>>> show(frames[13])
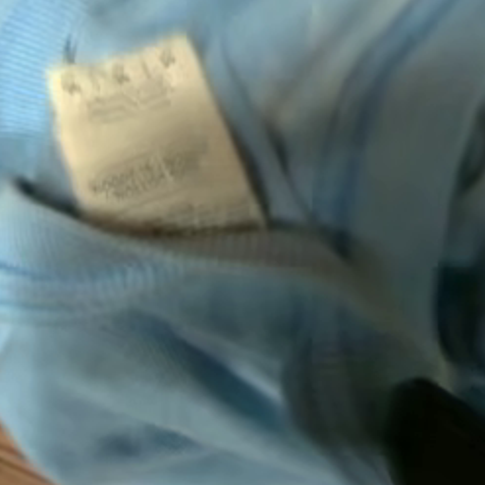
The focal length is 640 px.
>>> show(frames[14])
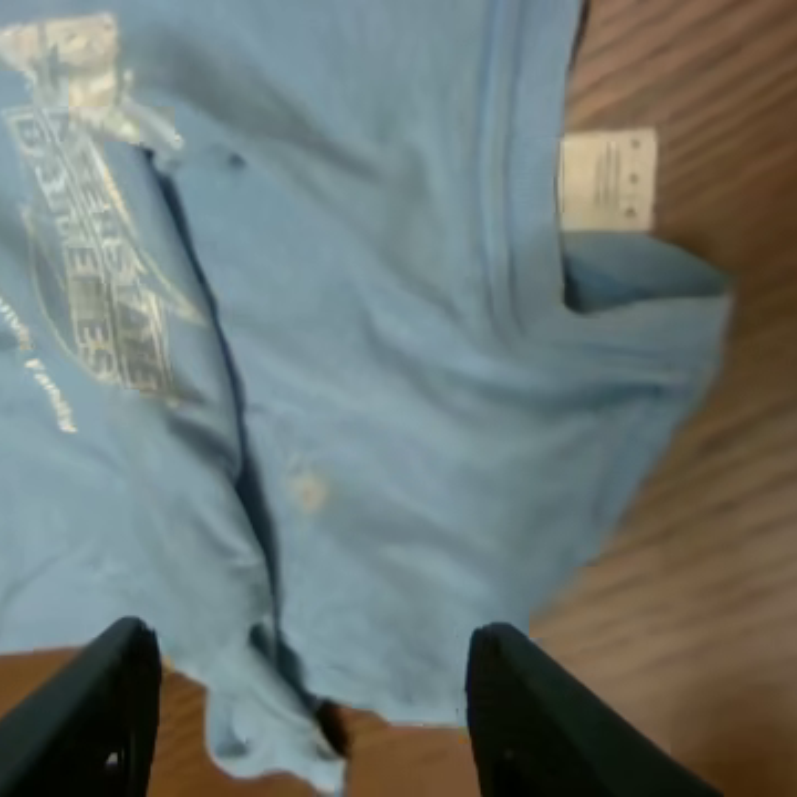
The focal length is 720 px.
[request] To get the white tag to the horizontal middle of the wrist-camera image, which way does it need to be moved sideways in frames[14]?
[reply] left
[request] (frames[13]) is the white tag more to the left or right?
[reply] left
